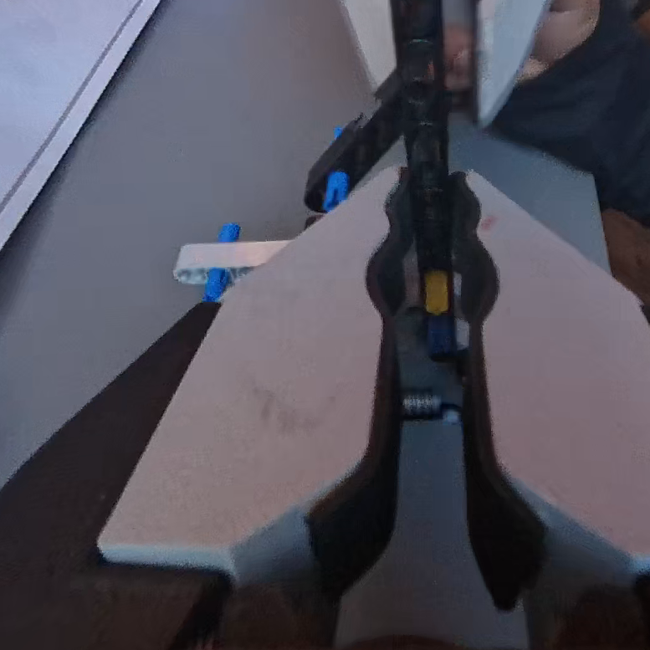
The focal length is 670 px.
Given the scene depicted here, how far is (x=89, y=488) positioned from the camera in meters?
0.08

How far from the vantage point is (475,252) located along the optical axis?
0.11m

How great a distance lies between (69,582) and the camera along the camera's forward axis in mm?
70

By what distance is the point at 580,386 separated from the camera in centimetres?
7.9

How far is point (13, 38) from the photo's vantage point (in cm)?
21.9

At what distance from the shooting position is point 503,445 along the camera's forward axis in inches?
2.94
